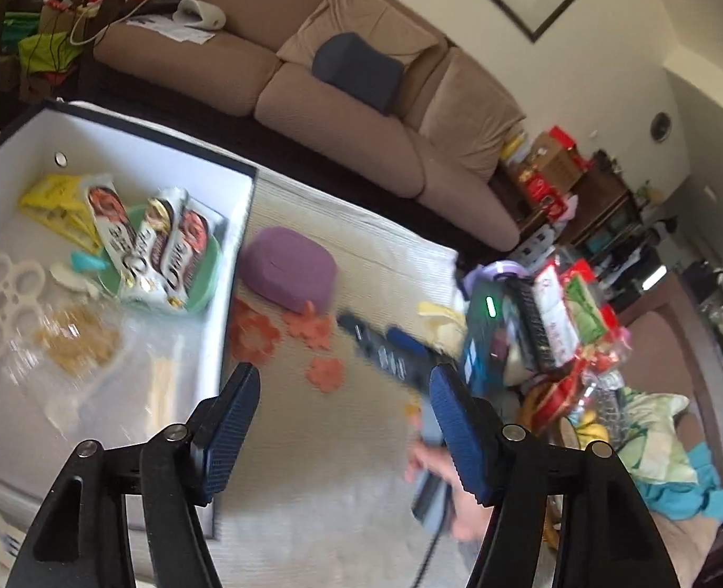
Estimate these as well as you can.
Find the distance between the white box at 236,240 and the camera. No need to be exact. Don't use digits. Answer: Two hundred fifty-three millimetres.
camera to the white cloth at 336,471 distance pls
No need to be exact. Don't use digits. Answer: Three hundred two millimetres.
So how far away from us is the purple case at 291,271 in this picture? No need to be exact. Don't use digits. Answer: Three hundred eighty-two millimetres.
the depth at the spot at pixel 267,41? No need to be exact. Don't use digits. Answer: One thousand two millimetres.
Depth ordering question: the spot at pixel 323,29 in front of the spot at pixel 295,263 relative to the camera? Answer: No.
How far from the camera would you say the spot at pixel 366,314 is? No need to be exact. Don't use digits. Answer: Four hundred sixty-seven millimetres.
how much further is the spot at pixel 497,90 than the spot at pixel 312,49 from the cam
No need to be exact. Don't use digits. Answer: Three hundred ten millimetres.
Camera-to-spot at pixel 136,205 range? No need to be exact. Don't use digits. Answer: Two hundred ninety-six millimetres.
